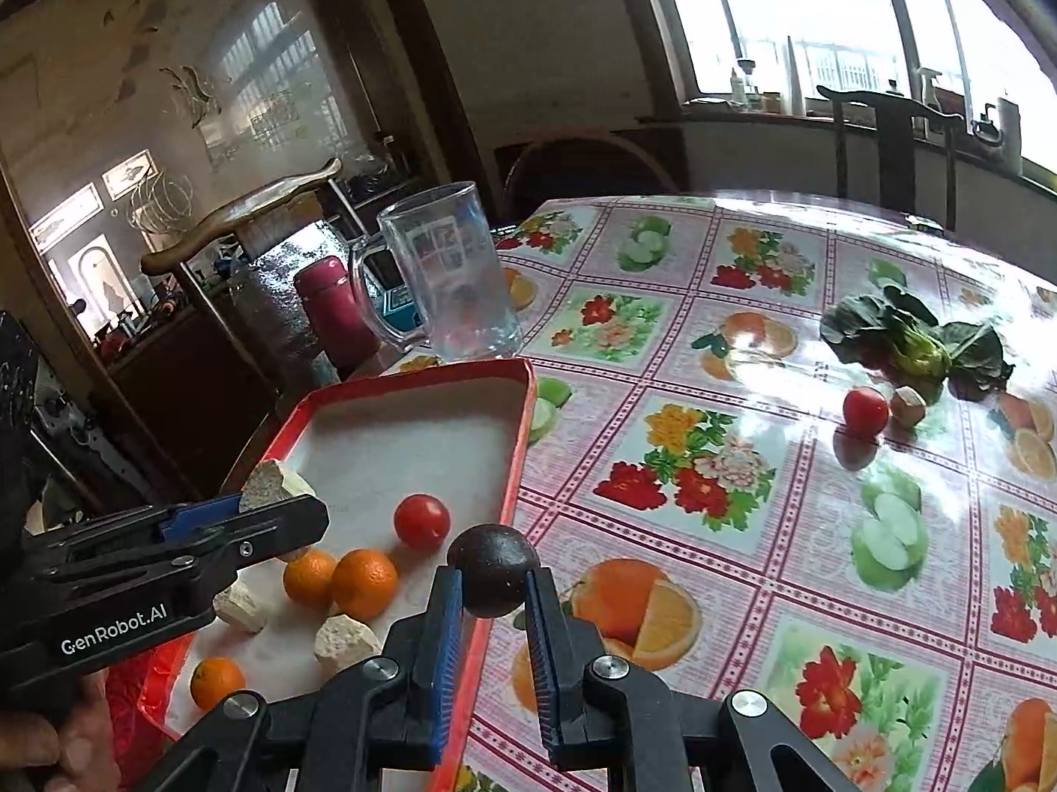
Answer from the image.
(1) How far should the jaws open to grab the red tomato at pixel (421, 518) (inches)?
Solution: 1.2
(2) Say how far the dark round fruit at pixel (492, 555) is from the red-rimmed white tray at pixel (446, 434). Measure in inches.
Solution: 8.3
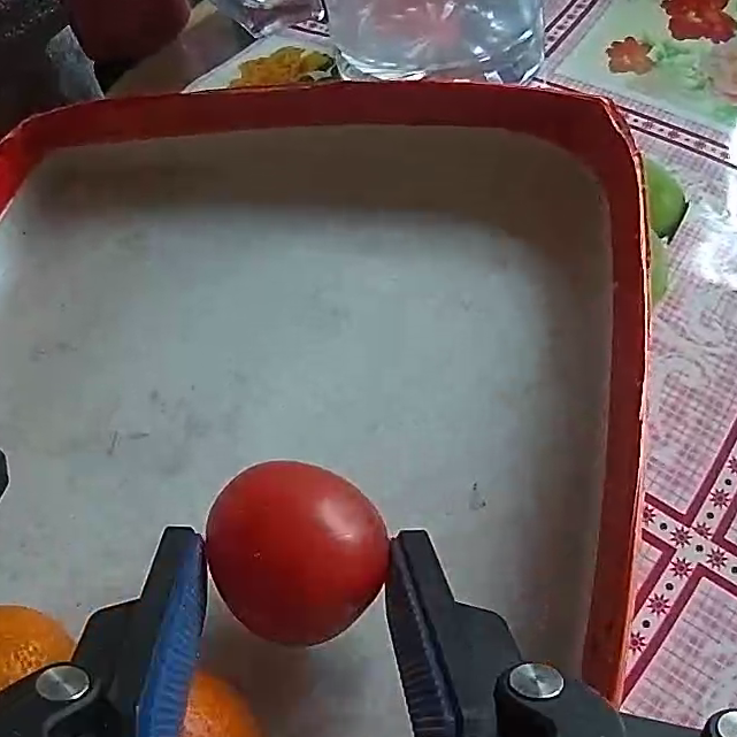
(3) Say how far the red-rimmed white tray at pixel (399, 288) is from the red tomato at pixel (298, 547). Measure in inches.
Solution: 3.6
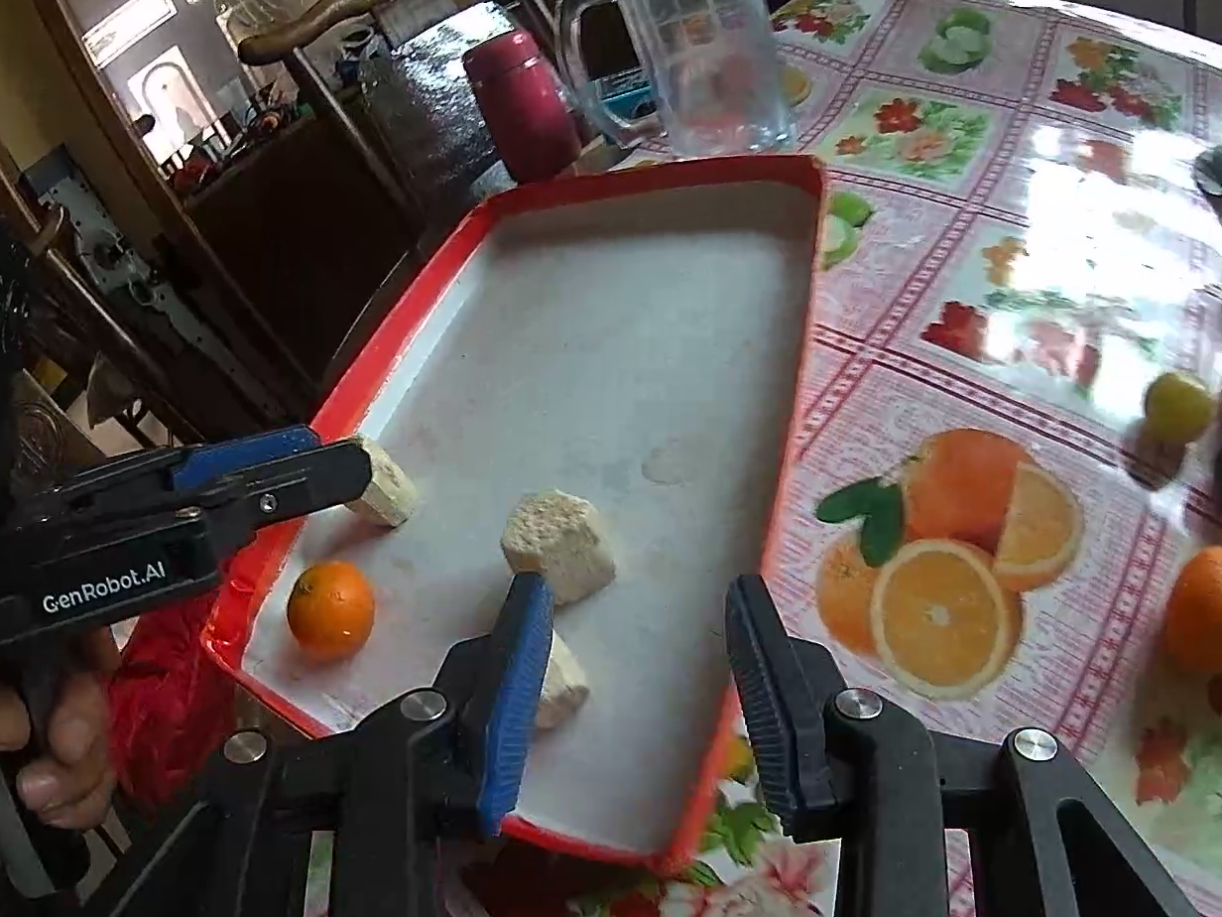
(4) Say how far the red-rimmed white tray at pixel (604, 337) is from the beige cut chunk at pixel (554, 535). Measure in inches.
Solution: 4.9
